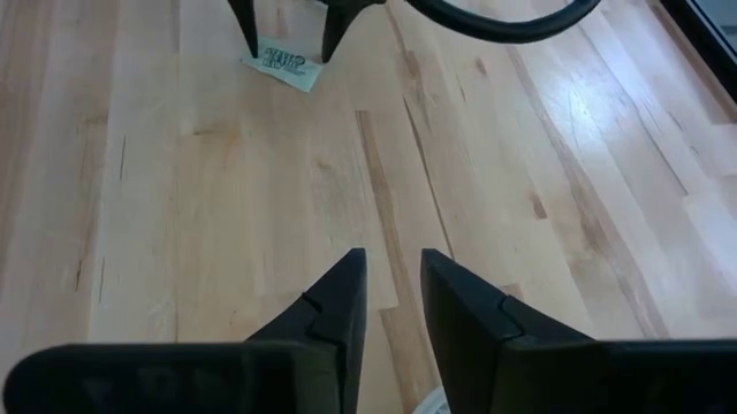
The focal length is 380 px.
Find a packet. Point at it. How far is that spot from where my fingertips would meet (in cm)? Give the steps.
Where the fingertips would meet: at (402, 268), depth ≈ 10.9 cm
Packet: at (282, 62), depth ≈ 30.5 cm
Ahead = object depth - fingertip depth = 30.5 - 10.9 = 19.6 cm
Right of the fingertips ≈ -7.9 cm
Down from the fingertips ≈ -13.5 cm
Straight-line distance = √(ahead² + right² + down²) = √(19.6² + (-7.9)² + (-13.5)²) = 25.1 cm
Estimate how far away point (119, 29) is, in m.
0.29
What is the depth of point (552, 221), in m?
0.28
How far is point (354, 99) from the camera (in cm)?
30.3
